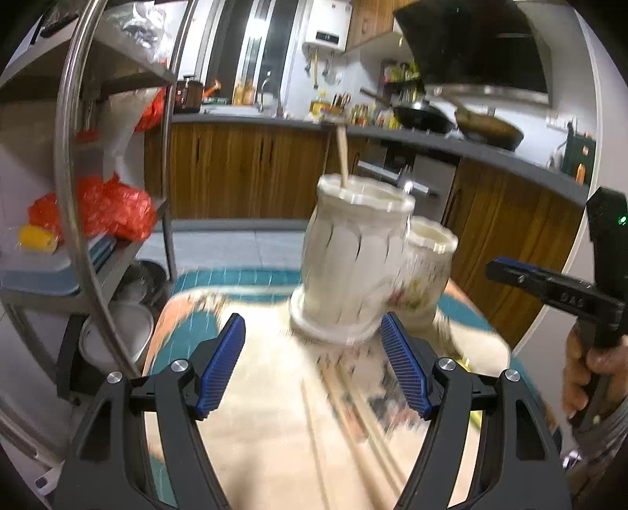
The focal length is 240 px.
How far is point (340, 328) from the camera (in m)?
0.226
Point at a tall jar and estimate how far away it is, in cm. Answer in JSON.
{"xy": [358, 224], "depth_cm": 17.5}
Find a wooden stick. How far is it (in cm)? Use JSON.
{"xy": [380, 443], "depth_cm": 14.3}
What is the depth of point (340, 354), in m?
0.229
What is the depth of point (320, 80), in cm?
168.6
